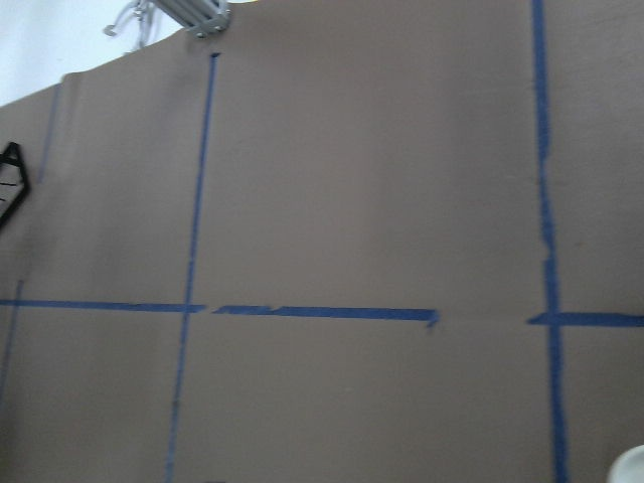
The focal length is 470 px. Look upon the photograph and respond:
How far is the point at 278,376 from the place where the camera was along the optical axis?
0.468 meters

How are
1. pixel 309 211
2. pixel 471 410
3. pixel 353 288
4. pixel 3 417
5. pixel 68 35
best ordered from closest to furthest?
pixel 471 410 → pixel 353 288 → pixel 309 211 → pixel 3 417 → pixel 68 35

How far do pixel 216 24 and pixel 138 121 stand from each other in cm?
18.4

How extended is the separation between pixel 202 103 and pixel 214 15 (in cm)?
11.5

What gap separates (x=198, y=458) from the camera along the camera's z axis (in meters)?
0.497

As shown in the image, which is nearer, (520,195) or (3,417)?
(520,195)

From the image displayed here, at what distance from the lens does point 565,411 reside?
1.101 feet

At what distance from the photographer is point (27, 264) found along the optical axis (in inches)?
30.20

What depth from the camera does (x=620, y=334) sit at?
1.077 ft

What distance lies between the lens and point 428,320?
0.402 metres

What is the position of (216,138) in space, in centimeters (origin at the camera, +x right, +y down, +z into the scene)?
(-13.5, -12.9, 59.1)

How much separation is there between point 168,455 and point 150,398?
0.230ft

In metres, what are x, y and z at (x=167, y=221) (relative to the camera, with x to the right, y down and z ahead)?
(-0.203, -0.024, 0.607)

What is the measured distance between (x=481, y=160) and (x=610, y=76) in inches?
4.52

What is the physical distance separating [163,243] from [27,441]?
36.3cm

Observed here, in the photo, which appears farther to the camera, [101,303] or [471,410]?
[101,303]

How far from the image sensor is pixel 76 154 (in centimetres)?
76.0

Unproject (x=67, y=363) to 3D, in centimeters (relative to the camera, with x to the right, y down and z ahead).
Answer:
(-35.9, 17.4, 65.3)

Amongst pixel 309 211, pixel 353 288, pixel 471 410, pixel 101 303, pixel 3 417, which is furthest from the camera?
pixel 3 417

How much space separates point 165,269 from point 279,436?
25.9cm

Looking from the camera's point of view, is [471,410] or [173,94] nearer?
[471,410]

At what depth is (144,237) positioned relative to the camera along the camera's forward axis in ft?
2.048

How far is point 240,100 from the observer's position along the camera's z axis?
0.584 m
